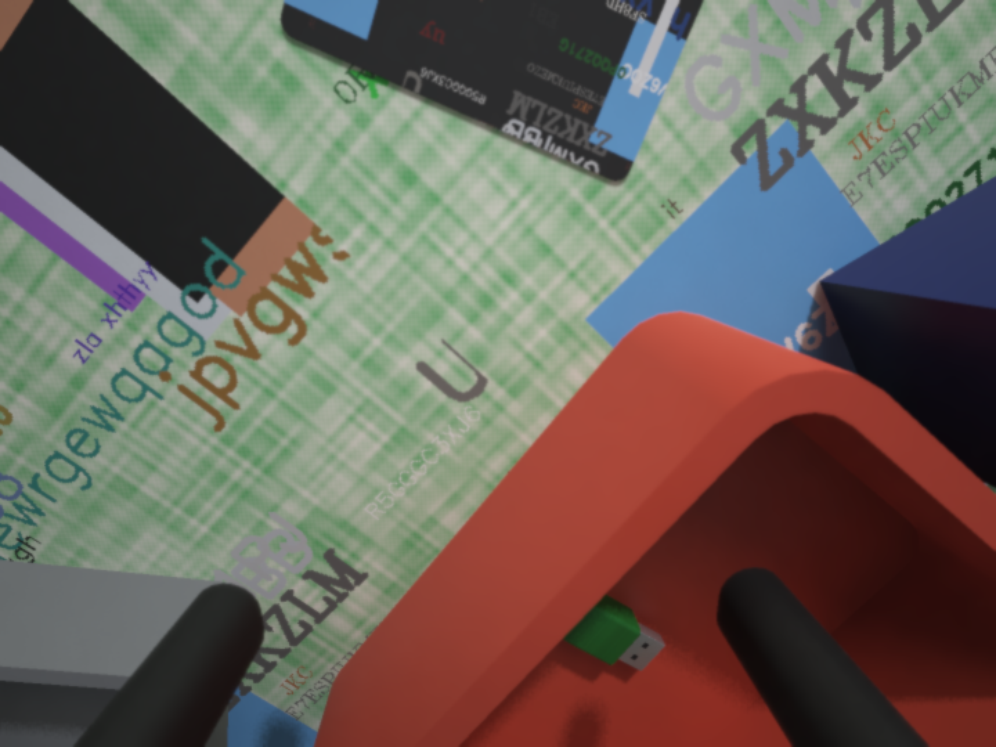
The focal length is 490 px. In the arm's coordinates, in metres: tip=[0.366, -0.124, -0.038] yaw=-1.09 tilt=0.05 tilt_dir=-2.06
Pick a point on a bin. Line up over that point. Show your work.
Bin: pixel (753, 515)
Going straight down, the gripper lands at: (483, 468)
Error right in the image: about 0.081 m
Error up in the image: about -0.017 m
Image right, in the arm's axes = (cos(yaw), sin(yaw)) = (cos(-1.09), sin(-1.09)) = (0.462, -0.887)
Image up, in the arm's axes = (-sin(yaw), cos(yaw)) = (0.887, 0.462)
Move = error right * image right + error up * image up = 0.081 * (0.462, -0.887) + (-0.017) * (0.887, 0.462) = (0.022, -0.080) m
New position = tip + move = (0.366, -0.124) + (0.022, -0.080) = (0.388, -0.204) m
Distance to move = sqrt(0.022^2 + (-0.080)^2) = 0.083 m
Lined up before the move (within 0.02 m)? 0.083 >= 0.02, so no
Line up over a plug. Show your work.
Plug: pixel (614, 635)
Going straight down, the gripper lands at: (483, 468)
Error right in the image: about 0.037 m
Error up in the image: about -0.050 m
Image right, in the arm's axes = (cos(yaw), sin(yaw)) = (cos(-1.09), sin(-1.09)) = (0.462, -0.887)
Image up, in the arm's axes = (-sin(yaw), cos(yaw)) = (0.887, 0.462)
Move = error right * image right + error up * image up = 0.037 * (0.462, -0.887) + (-0.050) * (0.887, 0.462) = (-0.027, -0.056) m
New position = tip + move = (0.366, -0.124) + (-0.027, -0.056) = (0.339, -0.180) m
Distance to move = sqrt((-0.027)^2 + (-0.056)^2) = 0.062 m
Lined up before the move (within 0.02 m)? 0.062 >= 0.02, so no
